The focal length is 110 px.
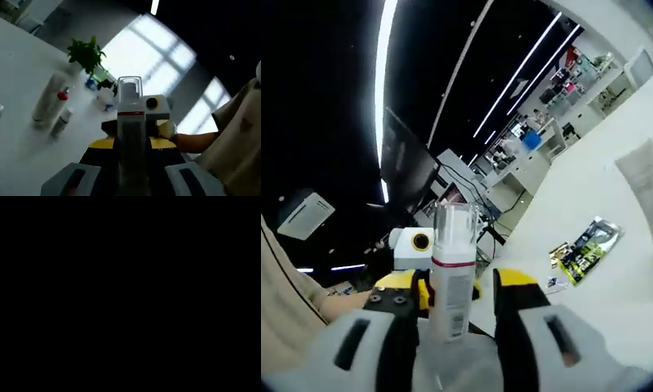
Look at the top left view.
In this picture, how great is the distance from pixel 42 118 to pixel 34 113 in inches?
1.14

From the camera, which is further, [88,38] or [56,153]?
[88,38]

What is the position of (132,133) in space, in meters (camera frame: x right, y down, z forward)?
(0.002, 0.035, 0.109)

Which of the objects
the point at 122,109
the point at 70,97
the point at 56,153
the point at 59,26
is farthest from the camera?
the point at 59,26

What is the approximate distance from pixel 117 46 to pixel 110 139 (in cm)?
246.7

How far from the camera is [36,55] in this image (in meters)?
0.556

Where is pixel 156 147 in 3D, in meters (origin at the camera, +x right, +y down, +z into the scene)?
(0.021, 0.041, 0.087)

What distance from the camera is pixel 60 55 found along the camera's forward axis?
109.9 cm

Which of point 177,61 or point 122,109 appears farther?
point 177,61

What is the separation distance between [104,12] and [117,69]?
153.5 centimetres

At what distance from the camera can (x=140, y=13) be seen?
220.2cm

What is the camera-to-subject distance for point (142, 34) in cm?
225.7

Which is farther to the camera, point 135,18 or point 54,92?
point 135,18

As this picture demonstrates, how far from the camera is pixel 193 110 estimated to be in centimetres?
228.2

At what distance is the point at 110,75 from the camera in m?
2.319

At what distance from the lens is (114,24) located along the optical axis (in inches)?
87.35

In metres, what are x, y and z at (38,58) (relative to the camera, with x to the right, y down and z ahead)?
(-0.620, -0.247, 0.545)

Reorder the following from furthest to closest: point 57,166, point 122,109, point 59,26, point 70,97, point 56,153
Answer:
point 59,26, point 70,97, point 56,153, point 57,166, point 122,109

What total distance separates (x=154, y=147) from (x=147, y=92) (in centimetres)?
228.3

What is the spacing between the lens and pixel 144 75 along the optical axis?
2317mm

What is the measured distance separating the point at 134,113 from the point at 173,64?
247.6cm

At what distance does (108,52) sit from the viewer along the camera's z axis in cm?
228.5

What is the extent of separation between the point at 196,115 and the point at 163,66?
53.05 inches
